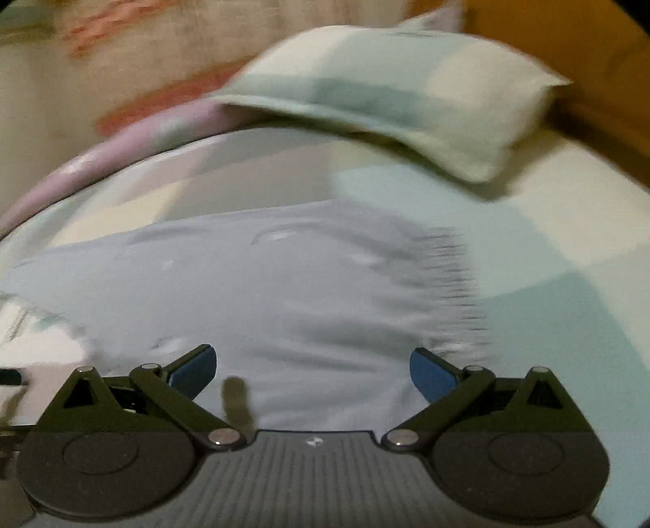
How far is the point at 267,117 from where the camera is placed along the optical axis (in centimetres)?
68.7

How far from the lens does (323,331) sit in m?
0.187

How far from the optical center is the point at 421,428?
2.36 inches

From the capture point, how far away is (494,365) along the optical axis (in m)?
0.139

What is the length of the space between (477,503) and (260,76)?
0.739m

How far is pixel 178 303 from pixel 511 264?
0.268 m

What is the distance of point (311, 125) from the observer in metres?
0.568

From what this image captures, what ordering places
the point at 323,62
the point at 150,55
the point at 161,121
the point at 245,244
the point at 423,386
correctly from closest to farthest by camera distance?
the point at 423,386, the point at 245,244, the point at 323,62, the point at 161,121, the point at 150,55

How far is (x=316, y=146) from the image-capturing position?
456 mm

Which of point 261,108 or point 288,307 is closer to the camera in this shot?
point 288,307

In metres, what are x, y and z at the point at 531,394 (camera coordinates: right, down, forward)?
(0.062, 0.032, 0.066)

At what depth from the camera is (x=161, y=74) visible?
1.724m

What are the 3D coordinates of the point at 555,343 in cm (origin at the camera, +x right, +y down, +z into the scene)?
(14.2, 3.7, 13.5)

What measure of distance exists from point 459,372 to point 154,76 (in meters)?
2.634

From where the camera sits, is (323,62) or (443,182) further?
(323,62)

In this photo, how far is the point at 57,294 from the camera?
330 mm

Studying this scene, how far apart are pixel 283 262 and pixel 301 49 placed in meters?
0.520

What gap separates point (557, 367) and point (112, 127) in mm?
2923

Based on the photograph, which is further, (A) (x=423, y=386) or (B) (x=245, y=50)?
(B) (x=245, y=50)

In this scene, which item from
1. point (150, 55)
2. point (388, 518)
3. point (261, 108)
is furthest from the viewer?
point (150, 55)

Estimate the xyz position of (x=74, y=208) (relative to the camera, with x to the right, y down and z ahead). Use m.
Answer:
(-0.737, -0.222, 0.698)

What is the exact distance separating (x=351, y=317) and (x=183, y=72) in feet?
8.073

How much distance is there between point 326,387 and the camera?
155 millimetres
